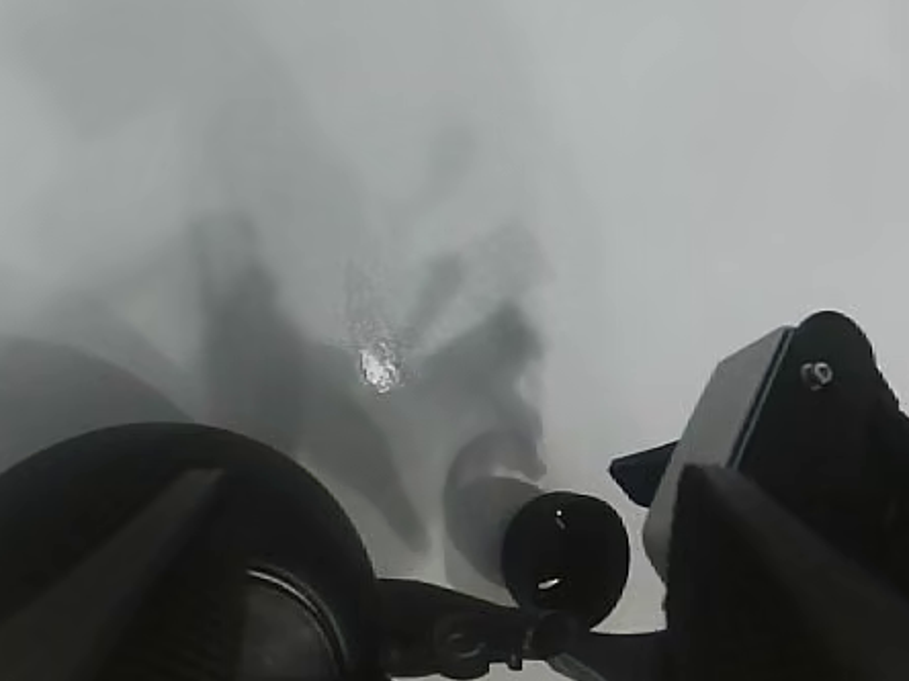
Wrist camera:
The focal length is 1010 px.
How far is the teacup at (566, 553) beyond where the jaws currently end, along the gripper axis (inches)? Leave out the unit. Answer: 8.6
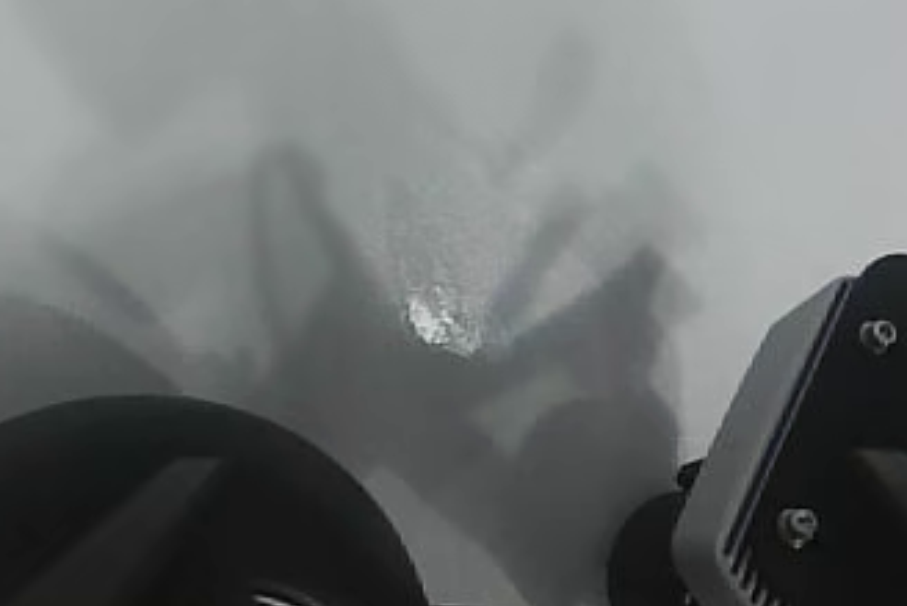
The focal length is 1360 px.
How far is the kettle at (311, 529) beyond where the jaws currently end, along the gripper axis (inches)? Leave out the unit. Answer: 5.1
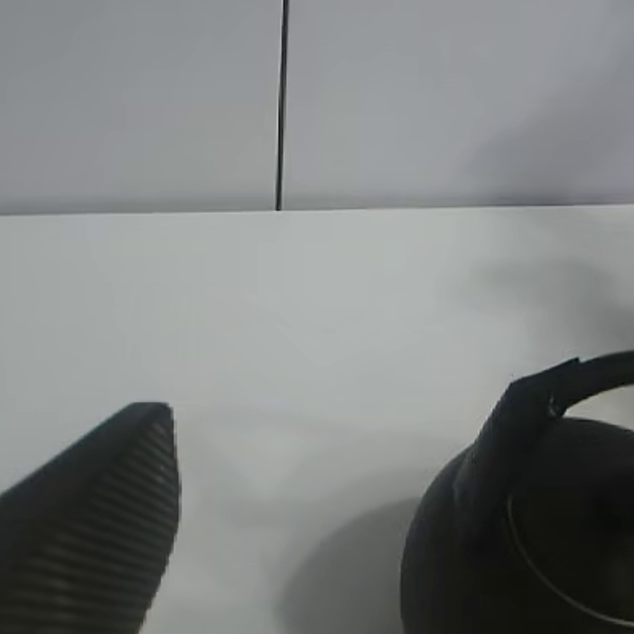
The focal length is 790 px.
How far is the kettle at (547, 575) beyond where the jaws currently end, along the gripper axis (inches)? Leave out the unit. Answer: 3.4
